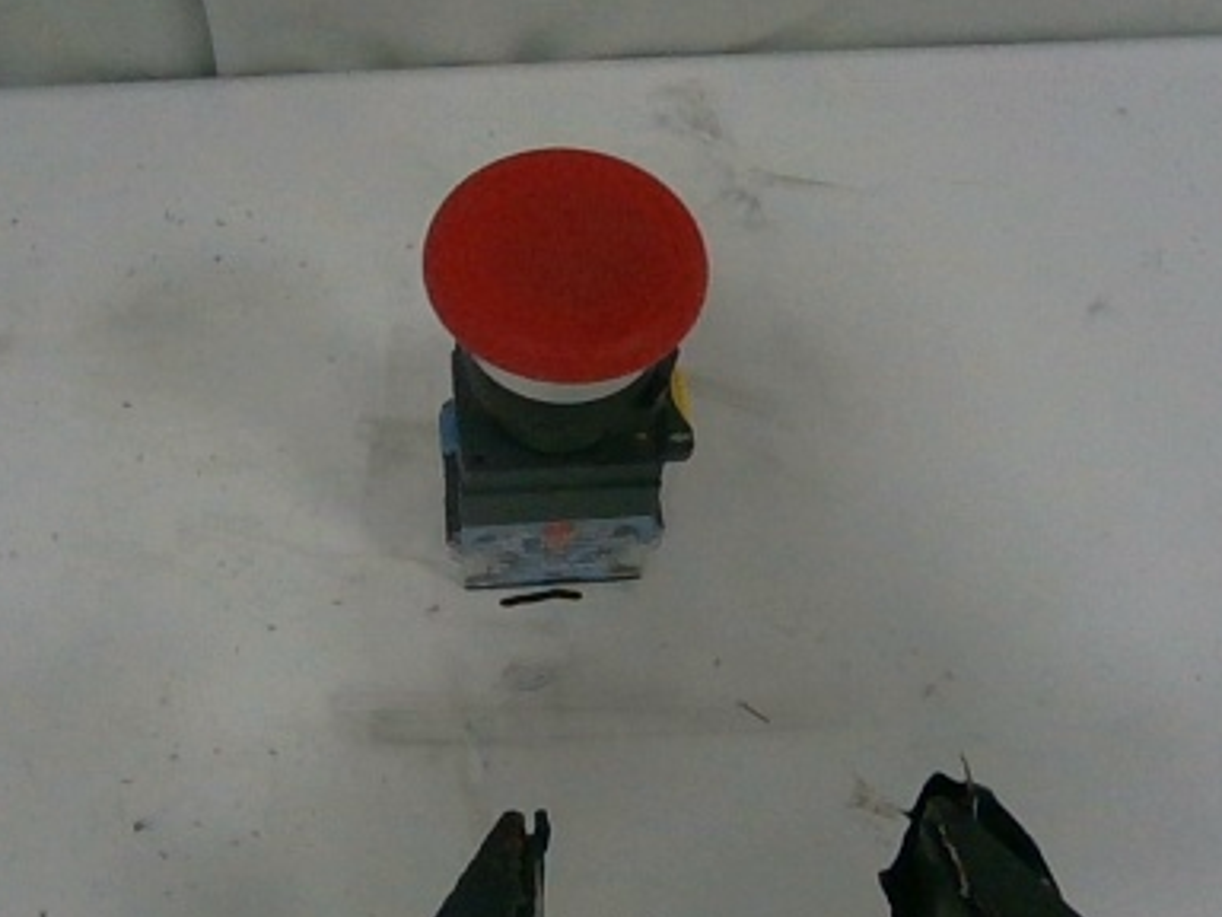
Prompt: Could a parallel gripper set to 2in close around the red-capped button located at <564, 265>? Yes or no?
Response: yes

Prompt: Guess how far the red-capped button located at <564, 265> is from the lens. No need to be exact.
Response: 17cm

